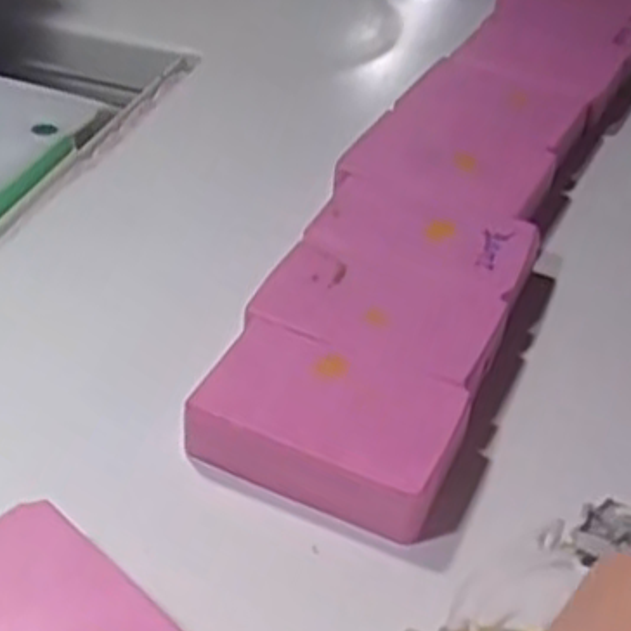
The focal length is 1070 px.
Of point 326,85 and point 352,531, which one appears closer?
point 352,531

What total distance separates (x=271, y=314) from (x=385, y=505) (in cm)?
7.2

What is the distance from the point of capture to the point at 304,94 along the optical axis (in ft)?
2.06

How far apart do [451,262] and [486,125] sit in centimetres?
9.4

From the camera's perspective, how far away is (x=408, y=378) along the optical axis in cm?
30.3

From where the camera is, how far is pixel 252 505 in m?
0.29

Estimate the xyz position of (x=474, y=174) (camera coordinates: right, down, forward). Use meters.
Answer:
(0.058, -0.052, 0.393)

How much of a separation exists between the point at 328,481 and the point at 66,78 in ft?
0.99

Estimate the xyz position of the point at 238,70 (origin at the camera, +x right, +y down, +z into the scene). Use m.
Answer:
(-0.046, -0.148, 0.633)

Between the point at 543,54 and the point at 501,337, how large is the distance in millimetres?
195

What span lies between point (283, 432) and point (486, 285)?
0.310ft

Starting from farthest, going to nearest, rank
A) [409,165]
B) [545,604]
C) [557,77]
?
[557,77] → [409,165] → [545,604]

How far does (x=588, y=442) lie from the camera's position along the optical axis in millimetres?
611

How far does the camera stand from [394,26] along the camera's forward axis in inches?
23.15

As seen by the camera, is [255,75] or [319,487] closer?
[319,487]

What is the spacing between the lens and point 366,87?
0.61 m

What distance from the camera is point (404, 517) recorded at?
0.902 ft

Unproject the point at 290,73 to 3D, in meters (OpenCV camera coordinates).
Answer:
(-0.015, -0.143, 0.625)

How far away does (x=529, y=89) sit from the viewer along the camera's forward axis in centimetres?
44.5

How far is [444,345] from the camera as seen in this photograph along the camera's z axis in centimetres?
31.6

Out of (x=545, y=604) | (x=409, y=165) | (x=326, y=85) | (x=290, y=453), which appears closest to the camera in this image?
(x=545, y=604)

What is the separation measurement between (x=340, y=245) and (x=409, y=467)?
9.7 cm

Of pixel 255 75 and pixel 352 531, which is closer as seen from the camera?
pixel 352 531
